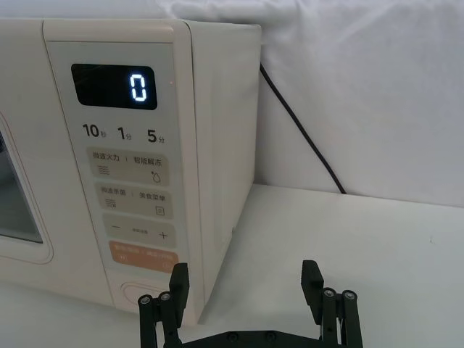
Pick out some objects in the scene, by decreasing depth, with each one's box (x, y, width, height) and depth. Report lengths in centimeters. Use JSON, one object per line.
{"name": "black power cord", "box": [260, 64, 87, 130], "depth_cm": 43.0}
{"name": "white curtain", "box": [0, 0, 464, 206], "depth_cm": 39.2}
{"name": "white microwave oven", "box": [0, 19, 261, 304], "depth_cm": 18.3}

